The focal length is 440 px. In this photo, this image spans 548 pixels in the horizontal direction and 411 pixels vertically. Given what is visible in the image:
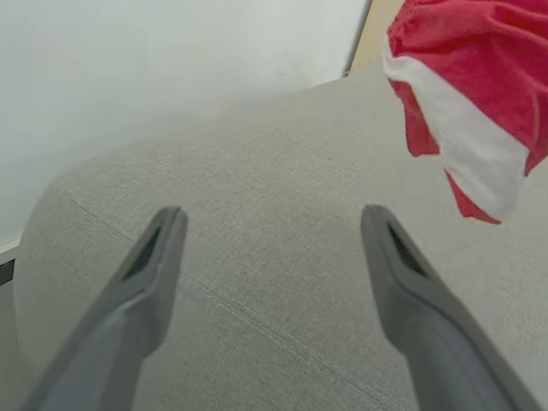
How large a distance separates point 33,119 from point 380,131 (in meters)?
0.51

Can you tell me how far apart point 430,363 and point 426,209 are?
42.5cm

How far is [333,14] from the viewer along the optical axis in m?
1.34

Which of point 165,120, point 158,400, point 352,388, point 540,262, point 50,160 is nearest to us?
point 352,388

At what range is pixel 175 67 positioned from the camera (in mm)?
831

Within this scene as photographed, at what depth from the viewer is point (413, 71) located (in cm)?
23.1

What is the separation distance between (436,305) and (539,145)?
186 mm

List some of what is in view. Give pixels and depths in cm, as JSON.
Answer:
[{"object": "red garment", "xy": [511, 14], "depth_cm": 20.2}]

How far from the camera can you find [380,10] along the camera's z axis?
1.43 m

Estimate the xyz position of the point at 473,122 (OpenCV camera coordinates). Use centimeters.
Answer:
(10.2, -4.3, 22.2)

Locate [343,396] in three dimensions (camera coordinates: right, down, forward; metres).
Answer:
(0.049, 0.135, 0.317)

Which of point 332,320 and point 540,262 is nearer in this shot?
point 332,320

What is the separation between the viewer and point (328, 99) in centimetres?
72.3

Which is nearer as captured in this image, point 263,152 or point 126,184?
point 126,184

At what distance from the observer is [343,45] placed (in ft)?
5.03

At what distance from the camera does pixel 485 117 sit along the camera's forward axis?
0.22 meters

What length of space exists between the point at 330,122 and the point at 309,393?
0.41 m

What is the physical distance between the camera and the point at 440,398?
0.07 metres
